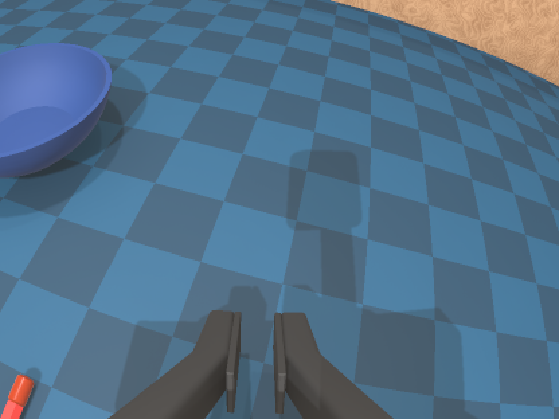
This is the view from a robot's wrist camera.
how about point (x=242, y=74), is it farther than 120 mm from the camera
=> Yes
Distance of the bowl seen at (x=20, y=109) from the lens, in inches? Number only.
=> 8.4
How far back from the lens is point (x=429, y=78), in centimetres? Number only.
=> 34.1
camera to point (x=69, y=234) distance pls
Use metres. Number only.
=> 0.170
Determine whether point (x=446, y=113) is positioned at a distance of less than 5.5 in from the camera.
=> No
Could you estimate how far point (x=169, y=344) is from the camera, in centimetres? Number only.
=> 14.7
